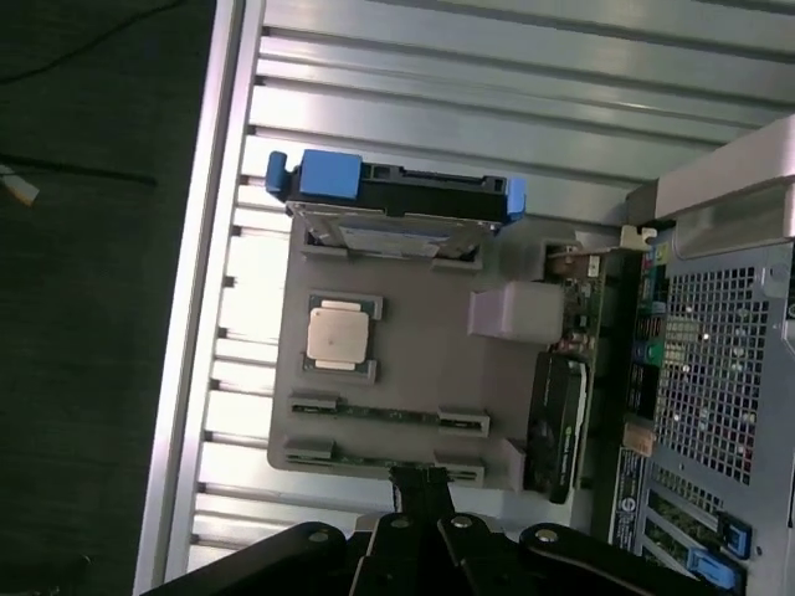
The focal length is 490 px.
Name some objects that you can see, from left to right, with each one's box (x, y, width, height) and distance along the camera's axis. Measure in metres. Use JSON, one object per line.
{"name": "green circuit board", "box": [287, 449, 190, 33], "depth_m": 0.358}
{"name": "green circuit board", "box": [291, 404, 190, 27], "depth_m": 0.360}
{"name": "white plastic block", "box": [468, 281, 96, 63], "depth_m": 0.235}
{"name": "black graphics card", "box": [524, 353, 62, 151], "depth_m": 0.306}

